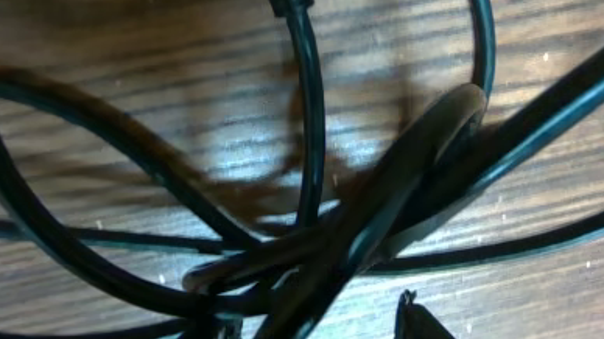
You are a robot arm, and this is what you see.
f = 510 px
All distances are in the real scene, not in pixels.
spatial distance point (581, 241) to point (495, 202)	4 cm
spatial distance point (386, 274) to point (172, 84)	8 cm
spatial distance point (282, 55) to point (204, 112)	2 cm
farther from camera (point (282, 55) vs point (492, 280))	Point (492, 280)
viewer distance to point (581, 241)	15 cm
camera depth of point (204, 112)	11 cm
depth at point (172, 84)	11 cm
